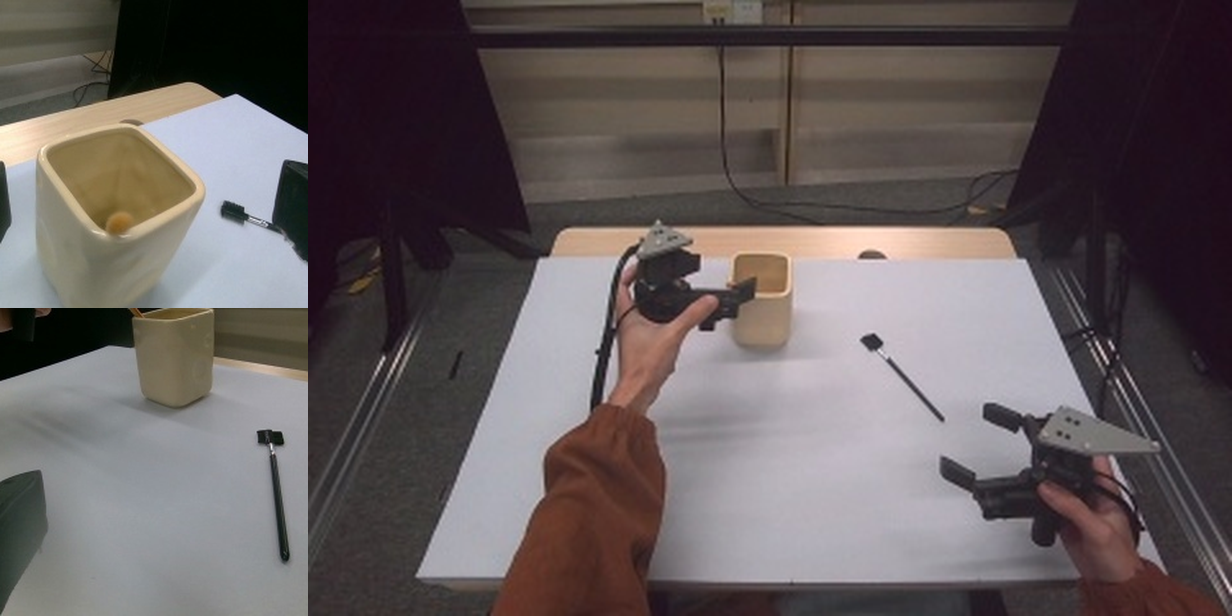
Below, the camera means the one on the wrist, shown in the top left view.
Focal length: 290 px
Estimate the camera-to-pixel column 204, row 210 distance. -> 13 in.
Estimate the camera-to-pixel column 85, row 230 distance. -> 5 in.
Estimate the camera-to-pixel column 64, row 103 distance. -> 66 in.
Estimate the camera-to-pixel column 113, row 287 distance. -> 6 in.
